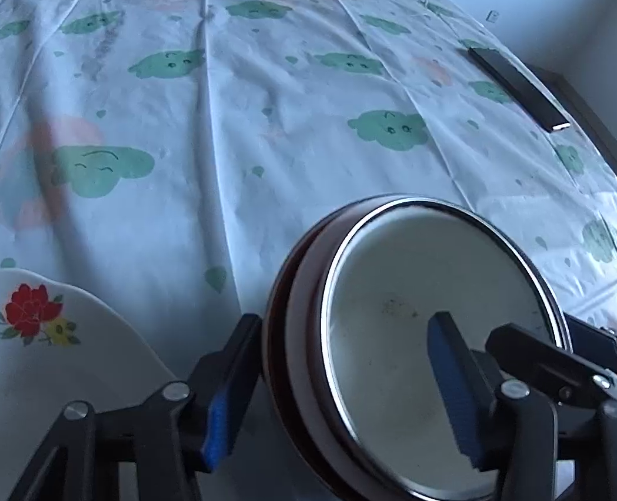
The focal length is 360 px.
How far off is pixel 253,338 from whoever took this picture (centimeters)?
10.8 cm.
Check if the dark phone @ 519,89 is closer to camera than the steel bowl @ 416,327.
No.
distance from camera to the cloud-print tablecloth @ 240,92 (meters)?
0.247 m.
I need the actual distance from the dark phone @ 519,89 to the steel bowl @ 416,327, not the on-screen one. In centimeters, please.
38.7 cm.
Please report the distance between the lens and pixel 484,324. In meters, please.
0.145 m.
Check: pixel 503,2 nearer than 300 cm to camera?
Yes.
